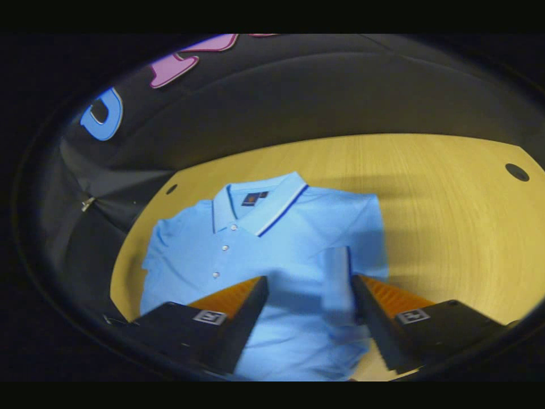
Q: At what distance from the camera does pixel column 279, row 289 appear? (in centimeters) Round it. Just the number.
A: 18
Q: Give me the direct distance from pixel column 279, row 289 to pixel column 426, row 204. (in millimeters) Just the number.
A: 218
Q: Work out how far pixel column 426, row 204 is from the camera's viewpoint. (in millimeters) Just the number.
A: 169
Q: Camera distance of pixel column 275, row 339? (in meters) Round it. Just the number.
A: 0.14
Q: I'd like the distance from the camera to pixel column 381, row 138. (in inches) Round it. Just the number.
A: 12
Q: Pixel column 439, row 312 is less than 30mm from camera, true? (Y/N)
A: N
